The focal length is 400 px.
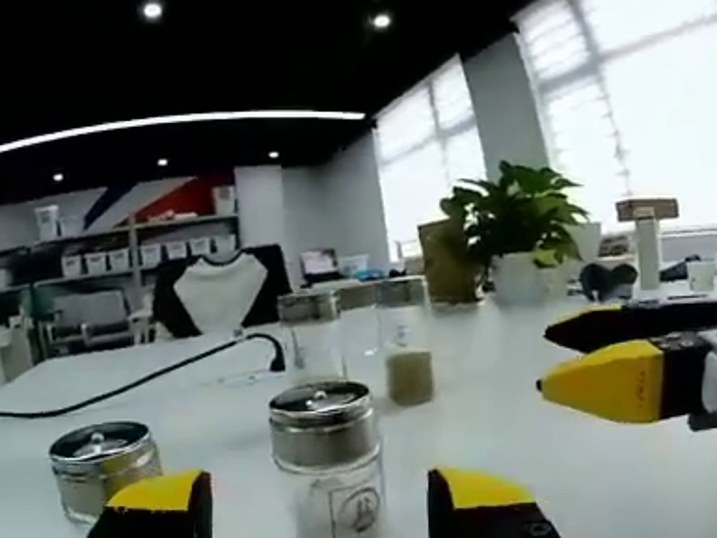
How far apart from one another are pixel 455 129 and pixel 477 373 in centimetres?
330.7

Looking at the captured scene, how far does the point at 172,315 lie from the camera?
114.8cm

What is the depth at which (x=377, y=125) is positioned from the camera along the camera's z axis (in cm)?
445.7

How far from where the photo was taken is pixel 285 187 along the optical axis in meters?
5.43

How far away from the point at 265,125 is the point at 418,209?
241.2 centimetres

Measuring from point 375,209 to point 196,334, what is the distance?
12.365 ft

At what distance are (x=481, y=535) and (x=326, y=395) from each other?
0.320 feet

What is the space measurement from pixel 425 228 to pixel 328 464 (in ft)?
3.72

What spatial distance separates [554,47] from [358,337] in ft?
8.74

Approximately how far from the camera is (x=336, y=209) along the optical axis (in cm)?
562.4

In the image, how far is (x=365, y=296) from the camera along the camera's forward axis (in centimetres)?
326.6

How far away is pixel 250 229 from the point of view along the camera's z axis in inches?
200.53

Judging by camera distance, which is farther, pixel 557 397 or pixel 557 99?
pixel 557 99

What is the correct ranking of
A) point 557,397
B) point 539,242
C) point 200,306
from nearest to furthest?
point 557,397
point 539,242
point 200,306

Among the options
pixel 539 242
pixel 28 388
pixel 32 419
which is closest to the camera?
pixel 32 419

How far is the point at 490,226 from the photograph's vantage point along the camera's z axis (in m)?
0.95

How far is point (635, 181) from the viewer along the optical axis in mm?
1912

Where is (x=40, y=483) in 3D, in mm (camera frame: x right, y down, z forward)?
(-255, 169, 201)

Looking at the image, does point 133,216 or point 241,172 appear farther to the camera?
point 241,172

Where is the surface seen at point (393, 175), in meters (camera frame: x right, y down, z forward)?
(0.405, -1.046, 4.303)

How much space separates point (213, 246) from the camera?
4858 mm

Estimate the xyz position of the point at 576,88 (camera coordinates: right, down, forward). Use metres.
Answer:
(1.493, -1.242, 2.154)

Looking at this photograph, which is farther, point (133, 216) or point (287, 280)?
point (133, 216)
